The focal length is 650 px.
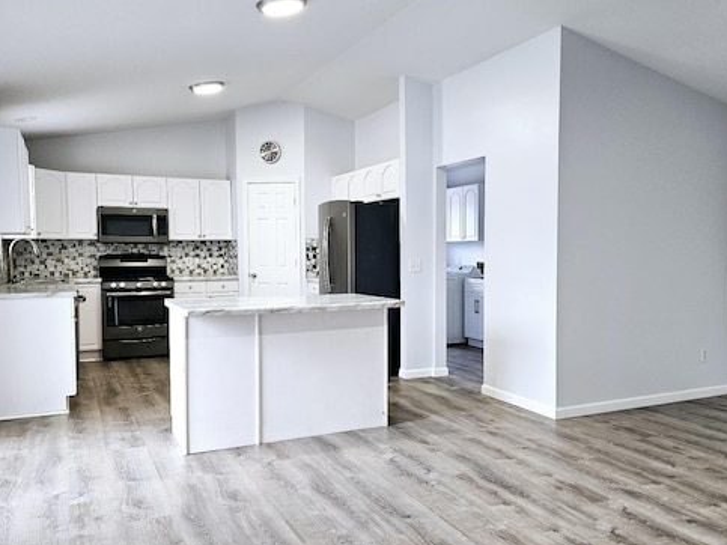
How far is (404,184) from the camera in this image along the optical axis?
240 inches

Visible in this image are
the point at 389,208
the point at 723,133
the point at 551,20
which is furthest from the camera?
the point at 389,208

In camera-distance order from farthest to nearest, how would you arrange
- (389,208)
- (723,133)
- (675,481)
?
(389,208)
(723,133)
(675,481)

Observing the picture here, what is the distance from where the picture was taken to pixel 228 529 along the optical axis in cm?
293

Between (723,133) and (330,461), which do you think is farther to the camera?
(723,133)

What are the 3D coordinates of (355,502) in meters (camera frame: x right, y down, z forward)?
(-0.03, 1.13, 3.21)

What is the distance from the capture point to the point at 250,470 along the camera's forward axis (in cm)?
371

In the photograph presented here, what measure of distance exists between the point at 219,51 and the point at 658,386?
4239 millimetres

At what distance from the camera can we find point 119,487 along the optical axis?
3497 mm

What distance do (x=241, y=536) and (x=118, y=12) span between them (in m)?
2.78

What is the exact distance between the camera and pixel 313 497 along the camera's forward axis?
3286mm

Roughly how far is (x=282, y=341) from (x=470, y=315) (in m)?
4.40

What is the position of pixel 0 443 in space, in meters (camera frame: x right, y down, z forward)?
(-2.31, 1.09, 4.34)

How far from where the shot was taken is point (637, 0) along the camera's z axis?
3.96m

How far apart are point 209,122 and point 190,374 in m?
5.18

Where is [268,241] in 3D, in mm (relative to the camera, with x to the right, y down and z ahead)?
(-1132, -370, 7986)

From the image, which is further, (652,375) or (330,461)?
(652,375)

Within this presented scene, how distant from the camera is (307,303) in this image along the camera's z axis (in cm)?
429

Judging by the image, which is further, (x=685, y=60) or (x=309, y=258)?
(x=309, y=258)

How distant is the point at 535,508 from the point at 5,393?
392cm

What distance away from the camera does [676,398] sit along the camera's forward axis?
5.13 metres

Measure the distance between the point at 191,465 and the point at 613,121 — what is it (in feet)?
12.3

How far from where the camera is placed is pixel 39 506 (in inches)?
128
